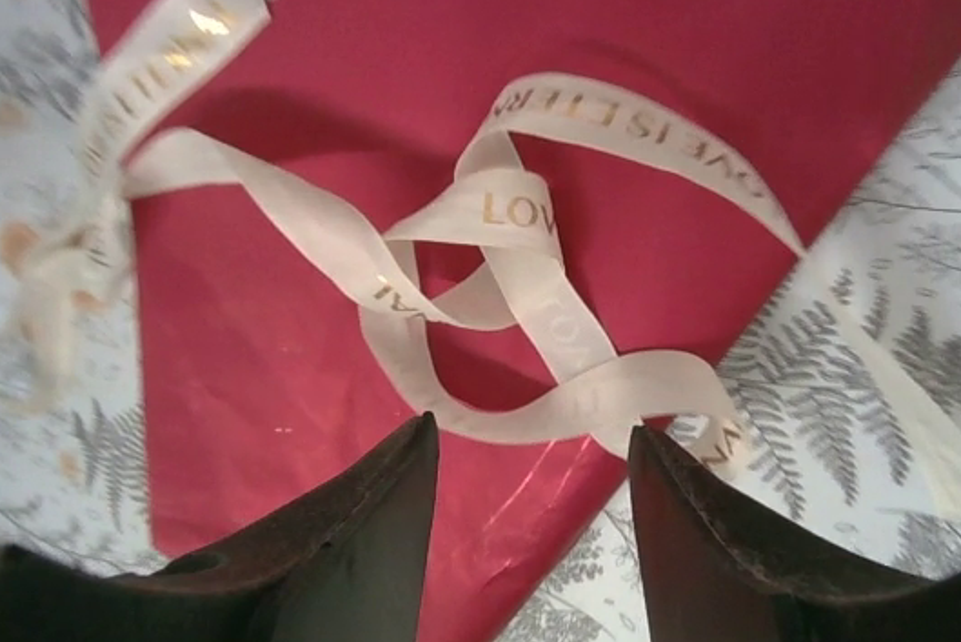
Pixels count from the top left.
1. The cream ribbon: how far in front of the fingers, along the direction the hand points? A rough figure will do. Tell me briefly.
Around 0.09 m to go.
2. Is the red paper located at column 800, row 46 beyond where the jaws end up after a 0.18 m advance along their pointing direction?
No
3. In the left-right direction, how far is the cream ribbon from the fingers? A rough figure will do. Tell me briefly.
Maybe 0.01 m to the left.
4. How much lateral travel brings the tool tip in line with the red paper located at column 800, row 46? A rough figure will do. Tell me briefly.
Maybe 0.07 m to the right.
